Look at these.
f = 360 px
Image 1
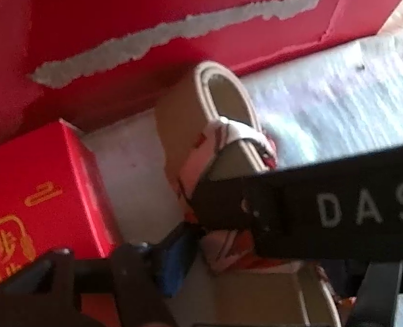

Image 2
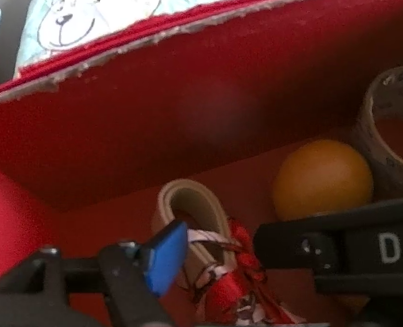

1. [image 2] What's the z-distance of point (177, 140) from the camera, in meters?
0.202
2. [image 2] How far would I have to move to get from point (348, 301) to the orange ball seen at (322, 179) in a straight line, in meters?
0.076
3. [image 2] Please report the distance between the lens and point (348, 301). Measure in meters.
0.184
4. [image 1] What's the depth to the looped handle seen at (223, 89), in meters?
0.155
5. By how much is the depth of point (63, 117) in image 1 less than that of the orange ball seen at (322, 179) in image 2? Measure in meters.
0.025
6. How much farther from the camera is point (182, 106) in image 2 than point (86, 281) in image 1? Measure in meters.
0.079
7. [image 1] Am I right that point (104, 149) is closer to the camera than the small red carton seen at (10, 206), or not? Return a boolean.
false
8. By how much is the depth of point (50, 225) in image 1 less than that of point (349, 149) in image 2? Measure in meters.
0.054
